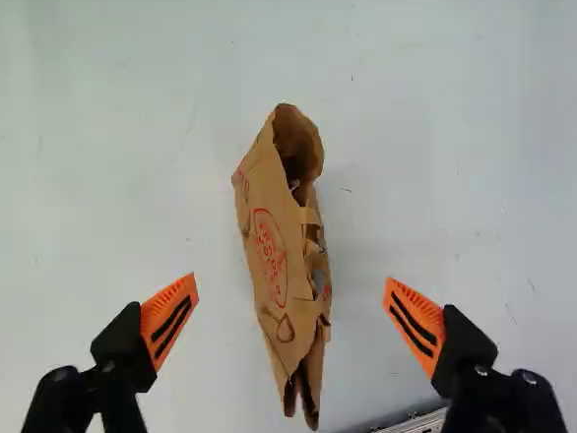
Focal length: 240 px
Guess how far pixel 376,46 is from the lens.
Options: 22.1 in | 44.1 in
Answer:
22.1 in
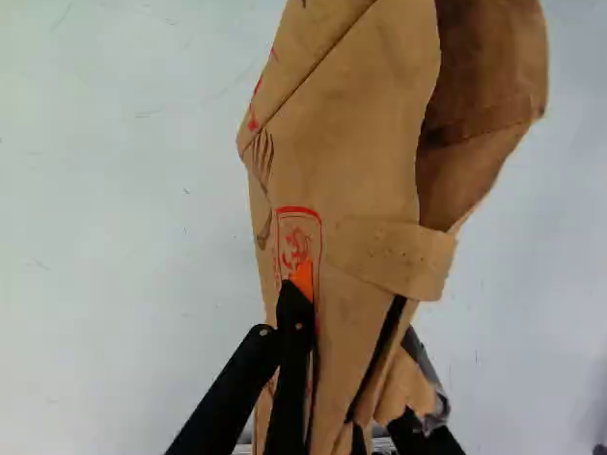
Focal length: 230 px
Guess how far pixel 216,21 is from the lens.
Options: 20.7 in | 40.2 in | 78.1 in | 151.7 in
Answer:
20.7 in
